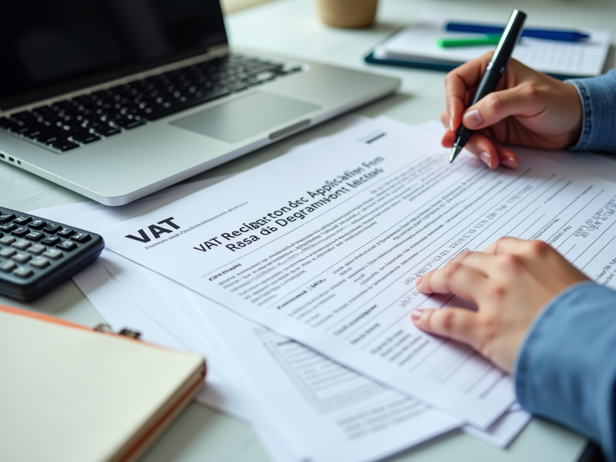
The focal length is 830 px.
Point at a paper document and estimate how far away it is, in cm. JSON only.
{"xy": [343, 254], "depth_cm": 48.9}
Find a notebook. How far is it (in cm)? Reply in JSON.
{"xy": [526, 50], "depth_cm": 74.4}
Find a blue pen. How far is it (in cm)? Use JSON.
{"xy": [524, 33], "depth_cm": 78.0}
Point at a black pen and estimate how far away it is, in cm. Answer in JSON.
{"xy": [493, 71], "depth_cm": 59.3}
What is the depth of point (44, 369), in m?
0.417
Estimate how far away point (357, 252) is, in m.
0.491
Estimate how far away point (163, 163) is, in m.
0.552
